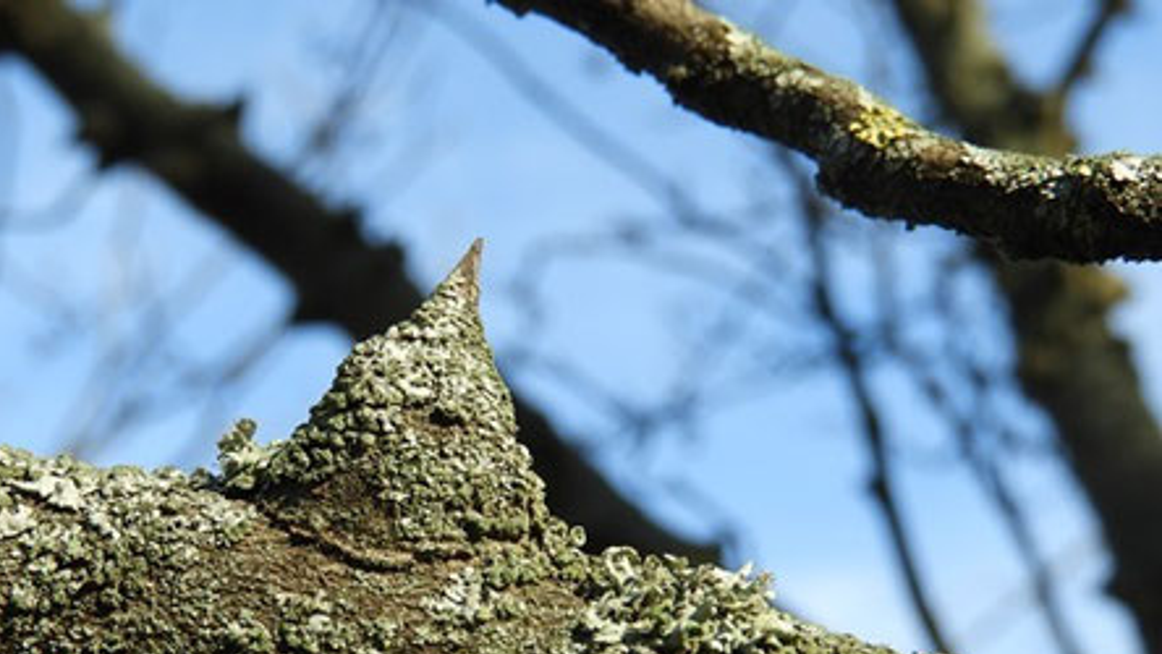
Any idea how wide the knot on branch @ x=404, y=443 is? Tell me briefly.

About 1.9 cm, judging by the image.

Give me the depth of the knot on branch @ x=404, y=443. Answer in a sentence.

The depth is 18.3 cm.

